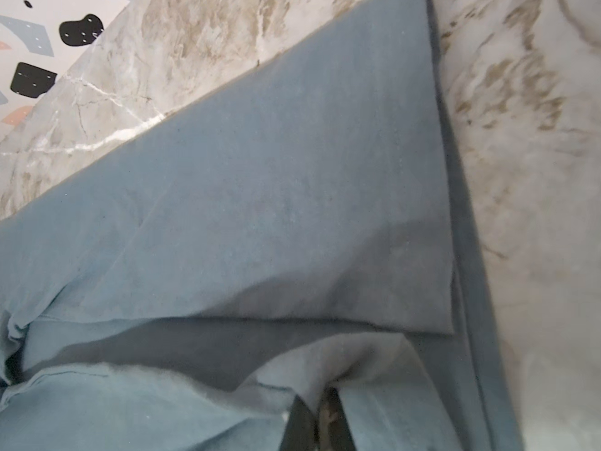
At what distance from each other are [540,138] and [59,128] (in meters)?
0.373

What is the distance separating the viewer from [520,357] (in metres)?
0.095

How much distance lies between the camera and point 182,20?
21.0 centimetres

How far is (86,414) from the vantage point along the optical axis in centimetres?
20.5

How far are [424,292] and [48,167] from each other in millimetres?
360

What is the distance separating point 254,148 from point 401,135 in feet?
0.242

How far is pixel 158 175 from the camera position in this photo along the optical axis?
0.656 feet

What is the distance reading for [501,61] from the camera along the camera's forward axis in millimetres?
104

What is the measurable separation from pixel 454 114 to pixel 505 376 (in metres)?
0.086

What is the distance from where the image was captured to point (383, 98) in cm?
12.3

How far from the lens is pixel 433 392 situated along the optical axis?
0.340 ft

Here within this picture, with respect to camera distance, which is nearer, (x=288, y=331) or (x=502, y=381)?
(x=502, y=381)

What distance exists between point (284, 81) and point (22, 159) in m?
0.352

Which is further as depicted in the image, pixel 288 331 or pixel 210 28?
pixel 210 28

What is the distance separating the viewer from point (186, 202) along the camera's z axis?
0.180m

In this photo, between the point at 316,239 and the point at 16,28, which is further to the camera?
the point at 16,28

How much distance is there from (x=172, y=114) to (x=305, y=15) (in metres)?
0.104

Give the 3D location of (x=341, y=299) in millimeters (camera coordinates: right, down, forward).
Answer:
(17, 29, 126)

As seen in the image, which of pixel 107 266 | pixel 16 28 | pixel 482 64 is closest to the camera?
pixel 482 64

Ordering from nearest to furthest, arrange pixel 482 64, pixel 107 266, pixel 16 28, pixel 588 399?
pixel 588 399
pixel 482 64
pixel 107 266
pixel 16 28

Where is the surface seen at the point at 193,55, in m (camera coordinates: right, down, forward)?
(-0.068, -0.102, 0.200)

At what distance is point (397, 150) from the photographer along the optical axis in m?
0.118

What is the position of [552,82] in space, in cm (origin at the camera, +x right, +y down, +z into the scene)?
(8.3, -4.4, 9.5)
